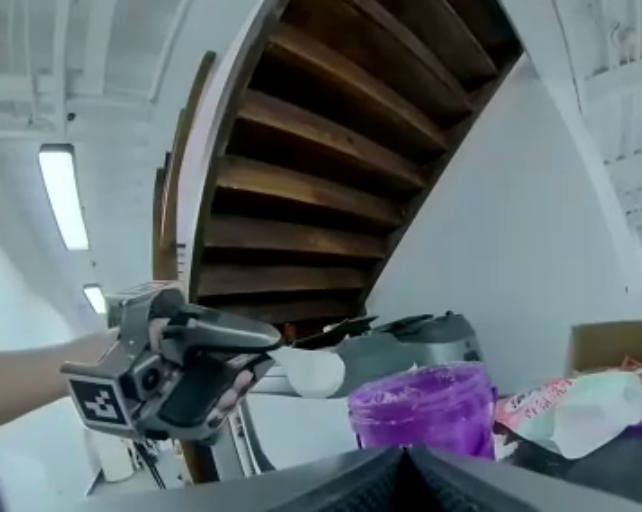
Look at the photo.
**Question:** Say the depth of the scoop at x=313, y=374. [m]
**Answer:** 0.21 m.

**Question:** Say the depth of the purple tub at x=427, y=405. [m]
**Answer:** 0.20 m.

**Question:** Say the depth of the spot at x=441, y=338. [m]
**Answer:** 1.06 m.

